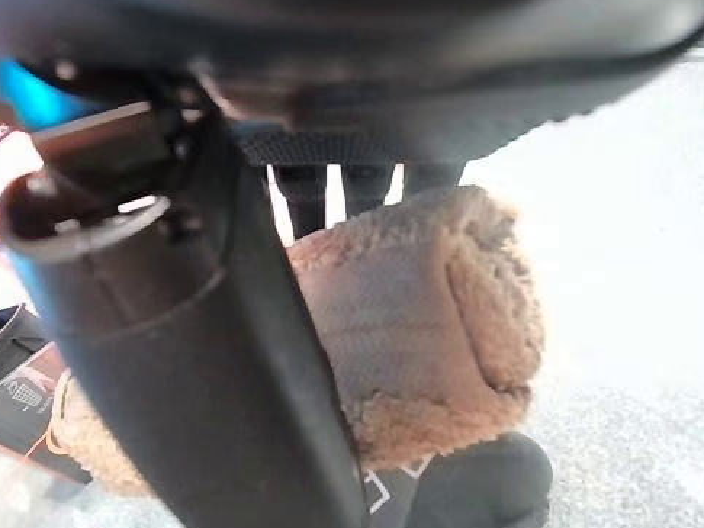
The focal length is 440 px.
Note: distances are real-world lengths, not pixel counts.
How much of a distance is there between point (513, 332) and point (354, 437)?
3.8 cm

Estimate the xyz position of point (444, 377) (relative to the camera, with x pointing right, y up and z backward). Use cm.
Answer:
(1.8, -2.3, -8.8)

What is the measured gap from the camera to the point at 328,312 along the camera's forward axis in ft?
0.305

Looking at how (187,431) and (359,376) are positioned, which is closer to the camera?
(187,431)

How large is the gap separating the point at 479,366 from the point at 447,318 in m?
0.012

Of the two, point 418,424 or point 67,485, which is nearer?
point 418,424

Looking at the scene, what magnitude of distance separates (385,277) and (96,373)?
54 millimetres

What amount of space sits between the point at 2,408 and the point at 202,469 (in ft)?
1.447

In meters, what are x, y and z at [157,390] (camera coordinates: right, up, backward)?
(-0.027, -0.018, -0.060)

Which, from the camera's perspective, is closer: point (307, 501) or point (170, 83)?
point (170, 83)

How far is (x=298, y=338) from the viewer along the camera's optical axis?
0.070 meters

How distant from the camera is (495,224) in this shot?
0.297 ft

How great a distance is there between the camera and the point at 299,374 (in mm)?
70

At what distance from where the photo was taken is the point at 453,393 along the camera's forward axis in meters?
0.088

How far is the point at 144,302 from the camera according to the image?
0.172 ft

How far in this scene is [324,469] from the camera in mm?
76

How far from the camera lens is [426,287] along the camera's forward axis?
0.289 feet

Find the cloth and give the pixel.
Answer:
[421, 321]
